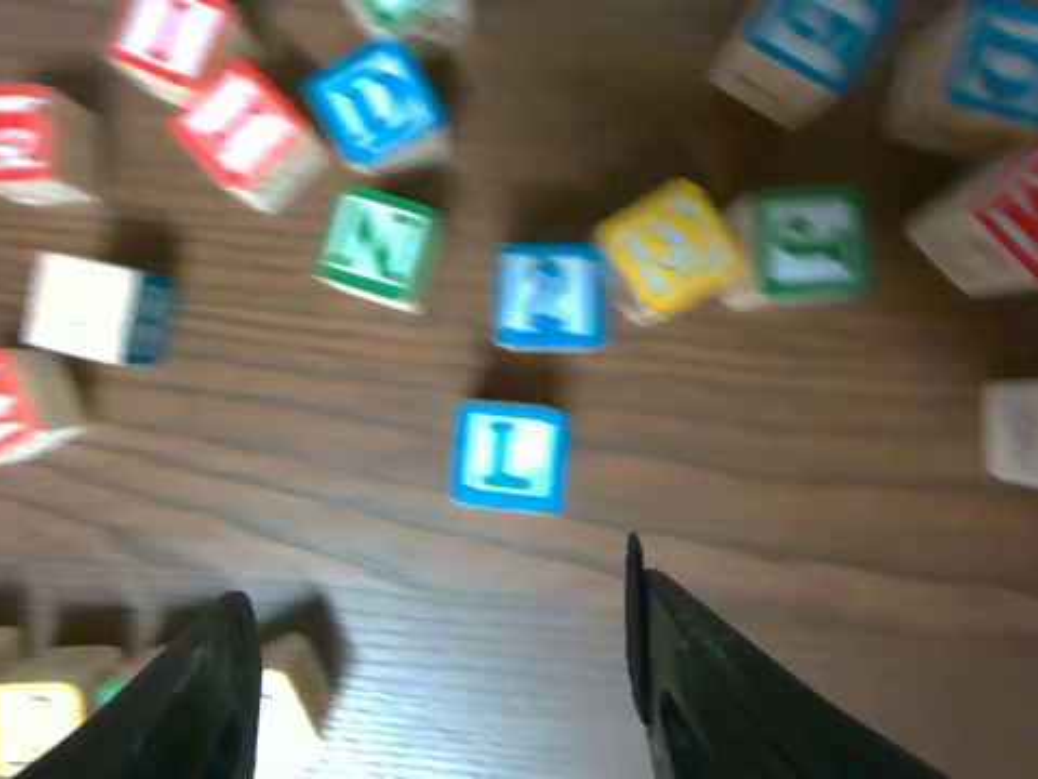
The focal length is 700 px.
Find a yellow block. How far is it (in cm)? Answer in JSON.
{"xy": [664, 241], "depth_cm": 20.0}
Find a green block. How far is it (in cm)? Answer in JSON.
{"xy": [381, 234], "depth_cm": 20.6}
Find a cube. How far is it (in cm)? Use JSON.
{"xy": [1021, 223], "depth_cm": 19.1}
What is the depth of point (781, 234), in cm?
19.7
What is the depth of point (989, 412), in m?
0.220
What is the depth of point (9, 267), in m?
0.250
